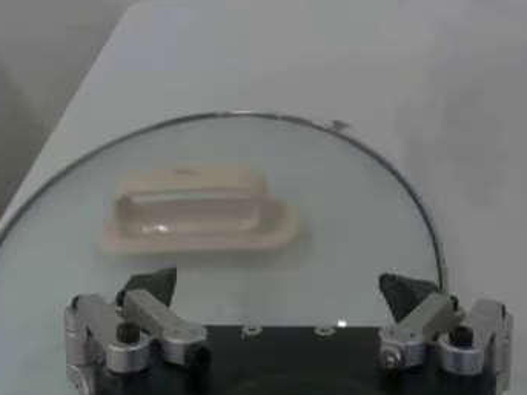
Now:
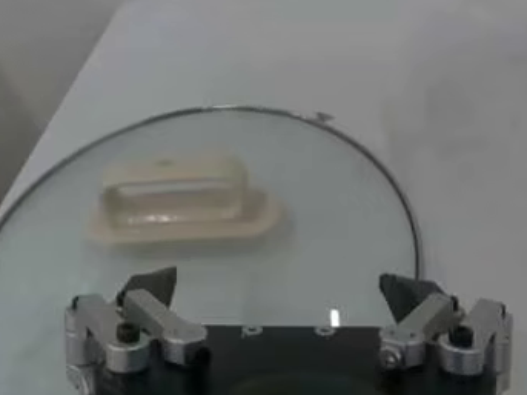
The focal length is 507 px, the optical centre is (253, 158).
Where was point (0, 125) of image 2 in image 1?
[4, 125]
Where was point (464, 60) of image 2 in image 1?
[481, 69]
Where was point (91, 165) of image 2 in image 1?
[101, 169]
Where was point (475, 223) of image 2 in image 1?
[498, 237]
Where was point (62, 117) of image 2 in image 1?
[70, 120]
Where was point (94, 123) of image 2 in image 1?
[103, 127]
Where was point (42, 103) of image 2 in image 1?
[46, 104]
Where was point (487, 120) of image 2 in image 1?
[507, 131]
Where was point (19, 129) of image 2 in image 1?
[22, 130]
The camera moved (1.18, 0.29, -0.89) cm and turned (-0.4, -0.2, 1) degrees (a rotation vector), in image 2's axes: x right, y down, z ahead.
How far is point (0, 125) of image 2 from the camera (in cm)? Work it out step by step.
Match in image 1: (4, 125)
Lens distortion: small
Corrected for the turn = (4, 125) rotated by (0.4, 0.2, -1) degrees = (6, 126)
Parallax in x = 6 - 0 = 6 px, too small to triangulate
Estimated depth: about 77.5 cm
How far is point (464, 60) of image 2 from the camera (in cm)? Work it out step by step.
Match in image 1: (481, 69)
Lens distortion: small
Corrected for the turn = (481, 69) rotated by (0.4, 0.2, -1) degrees = (482, 61)
Parallax in x = 482 - 464 = 18 px
Pixels from centre = 482 - 253 = 229 px
Depth = (focal length * move right - pixels from centre * move ahead) / parallax = (507 * 1.18 - 229 * (-0.89)) / 18 = (598.26 - (-203.81)) / 18 = 802.07 / 18 = 44.6 cm
